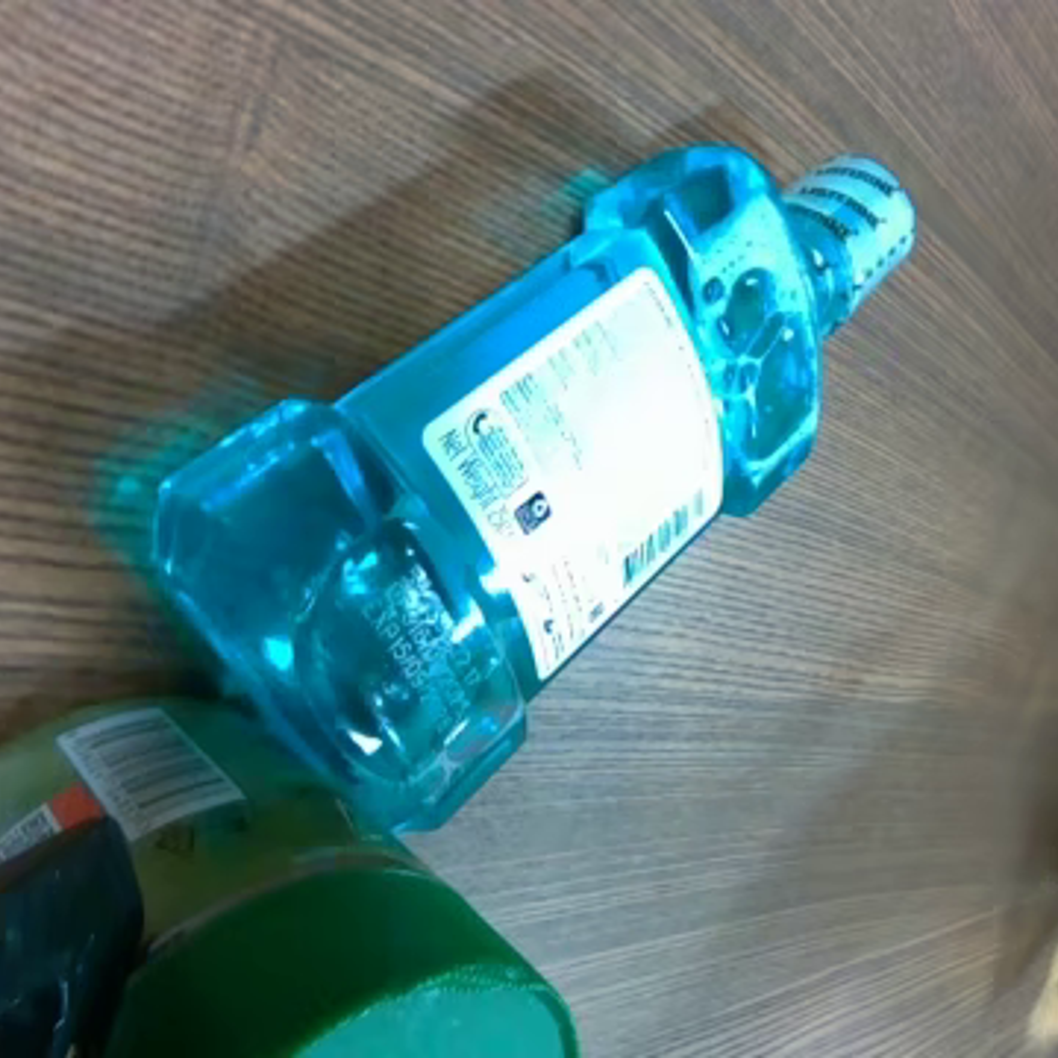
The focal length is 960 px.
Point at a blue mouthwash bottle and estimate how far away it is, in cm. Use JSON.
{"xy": [418, 530], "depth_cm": 14.7}
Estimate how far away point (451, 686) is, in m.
0.156
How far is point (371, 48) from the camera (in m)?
0.156
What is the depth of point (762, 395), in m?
0.192
